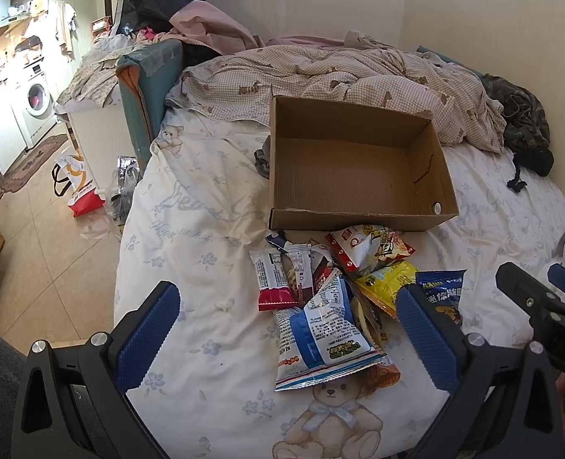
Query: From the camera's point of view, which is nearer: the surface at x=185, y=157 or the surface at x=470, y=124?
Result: The surface at x=185, y=157.
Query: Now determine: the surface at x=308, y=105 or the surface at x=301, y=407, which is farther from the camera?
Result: The surface at x=308, y=105.
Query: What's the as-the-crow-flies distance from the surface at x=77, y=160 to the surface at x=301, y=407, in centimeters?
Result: 133.2 cm.
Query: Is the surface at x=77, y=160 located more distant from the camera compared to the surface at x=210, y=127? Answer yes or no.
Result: Yes.
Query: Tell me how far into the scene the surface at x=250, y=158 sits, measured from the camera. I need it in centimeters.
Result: 50.9 cm.
